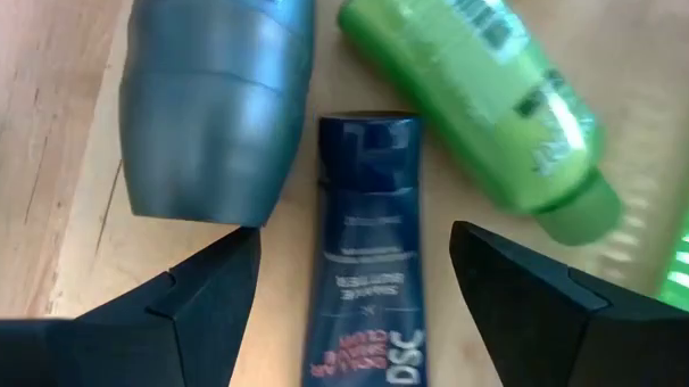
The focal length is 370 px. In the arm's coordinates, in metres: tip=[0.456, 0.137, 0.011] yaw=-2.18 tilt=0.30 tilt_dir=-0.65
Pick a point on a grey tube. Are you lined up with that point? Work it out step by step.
Grey tube: at (218, 103)
Going straight down, the gripper lands at: (365, 245)
Gap right in the image ≈ -0.035 m
Gap up in the image ≈ 0.038 m
Image right, in the arm's axes = (cos(yaw), sin(yaw)) = (cos(-2.18), sin(-2.18)) = (-0.572, -0.820)
Image up, in the arm's axes = (-sin(yaw), cos(yaw)) = (0.820, -0.572)
Move = gap right × image right + gap up × image up = -0.035 × (-0.572, -0.820) + 0.038 × (0.820, -0.572) = (0.051, 0.007) m
Target = tip + move = (0.456, 0.137) + (0.051, 0.007) = (0.507, 0.144) m
Length of the move = √(0.051² + 0.007²) = 0.051 m
Lined up (within 0.02 m)? 0.051 ≥ 0.02, so no
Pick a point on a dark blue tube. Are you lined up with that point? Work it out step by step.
Dark blue tube: at (364, 261)
Going straight down, the gripper lands at: (365, 245)
Gap right in the image ≈ -0.001 m
Gap up in the image ≈ -0.003 m
Image right, in the arm's axes = (cos(yaw), sin(yaw)) = (cos(-2.18), sin(-2.18)) = (-0.572, -0.820)
Image up, in the arm's axes = (-sin(yaw), cos(yaw)) = (0.820, -0.572)
Move = gap right × image right + gap up × image up = -0.001 × (-0.572, -0.820) + (-0.003) × (0.820, -0.572) = (-0.002, 0.003) m
Target = tip + move = (0.456, 0.137) + (-0.002, 0.003) = (0.454, 0.140) m
Length of the move = √((-0.002)² + 0.003²) = 0.004 m
Lined up (within 0.02 m)? 0.004 < 0.02, so yes
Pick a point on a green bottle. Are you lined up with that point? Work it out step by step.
Green bottle: at (480, 103)
Going straight down, the gripper lands at: (365, 245)
Gap right in the image ≈ 0.028 m
Gap up in the image ≈ 0.040 m
Image right, in the arm's axes = (cos(yaw), sin(yaw)) = (cos(-2.18), sin(-2.18)) = (-0.572, -0.820)
Image up, in the arm's axes = (-sin(yaw), cos(yaw)) = (0.820, -0.572)
Move = gap right × image right + gap up × image up = 0.028 × (-0.572, -0.820) + 0.040 × (0.820, -0.572) = (0.017, -0.046) m
Target = tip + move = (0.456, 0.137) + (0.017, -0.046) = (0.473, 0.091) m
Length of the move = √(0.017² + (-0.046)²) = 0.049 m
Lined up (within 0.02 m)? 0.049 ≥ 0.02, so no
